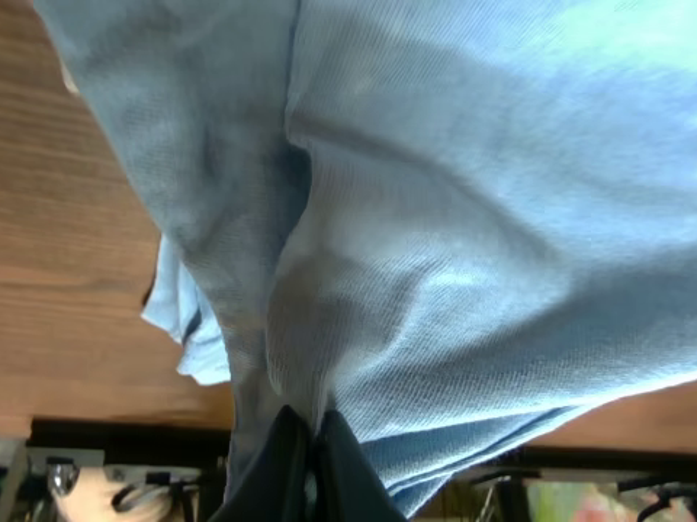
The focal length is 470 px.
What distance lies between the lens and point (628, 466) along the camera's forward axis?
47.0cm

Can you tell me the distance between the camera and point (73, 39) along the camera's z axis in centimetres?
9.3

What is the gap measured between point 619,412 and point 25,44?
0.406 metres

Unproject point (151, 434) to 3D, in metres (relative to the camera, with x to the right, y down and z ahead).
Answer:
(-0.151, 0.133, 0.349)

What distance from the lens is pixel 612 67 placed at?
11.4 cm

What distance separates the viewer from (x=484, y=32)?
104mm

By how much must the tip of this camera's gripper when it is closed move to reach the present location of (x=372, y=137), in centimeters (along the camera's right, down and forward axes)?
(1.4, -6.5, 2.2)

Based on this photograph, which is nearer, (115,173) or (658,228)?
(115,173)

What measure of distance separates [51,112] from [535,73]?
117 mm

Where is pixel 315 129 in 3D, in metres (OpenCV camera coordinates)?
(-0.008, -0.032, 0.115)

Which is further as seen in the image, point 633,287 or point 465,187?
point 633,287

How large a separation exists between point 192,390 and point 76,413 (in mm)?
96

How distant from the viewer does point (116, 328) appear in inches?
8.14

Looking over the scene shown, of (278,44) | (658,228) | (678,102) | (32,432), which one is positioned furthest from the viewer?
(32,432)

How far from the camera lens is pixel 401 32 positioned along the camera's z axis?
102mm

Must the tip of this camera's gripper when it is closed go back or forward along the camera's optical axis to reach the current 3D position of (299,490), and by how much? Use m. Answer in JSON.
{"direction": "back", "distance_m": 0.029}

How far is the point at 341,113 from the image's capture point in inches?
4.44

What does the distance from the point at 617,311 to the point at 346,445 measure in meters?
0.130

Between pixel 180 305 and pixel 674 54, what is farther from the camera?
pixel 180 305

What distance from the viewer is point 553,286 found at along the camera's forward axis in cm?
15.9

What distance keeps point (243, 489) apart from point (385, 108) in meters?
0.088

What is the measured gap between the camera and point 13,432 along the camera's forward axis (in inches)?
13.15

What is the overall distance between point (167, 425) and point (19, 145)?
267 millimetres

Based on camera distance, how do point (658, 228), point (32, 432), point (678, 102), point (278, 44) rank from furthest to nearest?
point (32, 432)
point (658, 228)
point (678, 102)
point (278, 44)

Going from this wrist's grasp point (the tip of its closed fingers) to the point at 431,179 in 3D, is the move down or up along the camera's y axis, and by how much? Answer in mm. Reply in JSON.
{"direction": "up", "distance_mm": 55}

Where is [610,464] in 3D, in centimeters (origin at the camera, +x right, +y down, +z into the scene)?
(25.0, 19.6, 46.7)

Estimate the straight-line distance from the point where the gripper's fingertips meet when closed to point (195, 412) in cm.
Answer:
24.7
